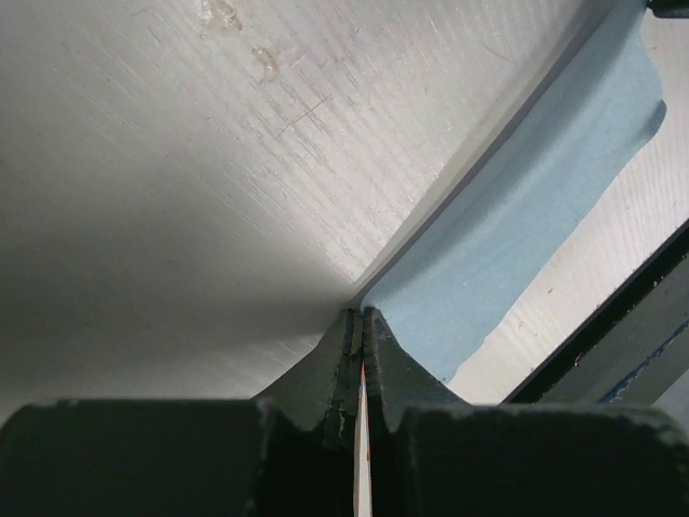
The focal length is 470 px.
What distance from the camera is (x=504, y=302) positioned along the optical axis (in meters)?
0.182

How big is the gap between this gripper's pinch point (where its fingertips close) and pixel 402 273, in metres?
0.020

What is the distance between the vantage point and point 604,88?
149 millimetres

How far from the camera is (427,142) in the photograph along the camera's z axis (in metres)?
0.134

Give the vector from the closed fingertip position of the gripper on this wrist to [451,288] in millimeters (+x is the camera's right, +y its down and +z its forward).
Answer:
(32, -10, 15)

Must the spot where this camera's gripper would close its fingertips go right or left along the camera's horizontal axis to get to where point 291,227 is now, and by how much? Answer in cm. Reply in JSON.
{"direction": "left", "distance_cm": 2.0}

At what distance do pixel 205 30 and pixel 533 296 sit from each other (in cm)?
15.8

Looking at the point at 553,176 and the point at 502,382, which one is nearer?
the point at 553,176

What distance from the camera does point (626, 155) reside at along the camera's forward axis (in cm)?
17.2

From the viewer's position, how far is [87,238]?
10.7 cm

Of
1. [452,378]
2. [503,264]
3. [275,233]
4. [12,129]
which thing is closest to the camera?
[12,129]

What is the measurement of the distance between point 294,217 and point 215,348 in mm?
45

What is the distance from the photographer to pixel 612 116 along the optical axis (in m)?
0.159

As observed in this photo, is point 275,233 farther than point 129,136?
Yes

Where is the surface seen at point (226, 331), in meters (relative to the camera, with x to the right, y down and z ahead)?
(-0.033, 0.021, 0.134)

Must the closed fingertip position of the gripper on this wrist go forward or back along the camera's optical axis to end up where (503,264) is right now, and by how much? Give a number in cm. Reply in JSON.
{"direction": "forward", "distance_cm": 2.2}

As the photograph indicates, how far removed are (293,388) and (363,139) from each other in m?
0.070

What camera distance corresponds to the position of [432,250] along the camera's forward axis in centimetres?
15.1

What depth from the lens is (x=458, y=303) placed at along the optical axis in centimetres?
17.0

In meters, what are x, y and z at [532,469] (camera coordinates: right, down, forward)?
(0.012, 0.014, 0.030)

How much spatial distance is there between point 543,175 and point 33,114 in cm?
14.2

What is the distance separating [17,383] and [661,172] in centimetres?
23.8

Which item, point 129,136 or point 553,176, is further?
point 553,176

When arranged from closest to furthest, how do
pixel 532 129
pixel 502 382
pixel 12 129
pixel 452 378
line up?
pixel 12 129, pixel 532 129, pixel 452 378, pixel 502 382

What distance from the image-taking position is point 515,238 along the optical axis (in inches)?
6.53

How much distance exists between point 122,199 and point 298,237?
1.75 inches

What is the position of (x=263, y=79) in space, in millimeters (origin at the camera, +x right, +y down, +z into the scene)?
(-18, -40, 107)
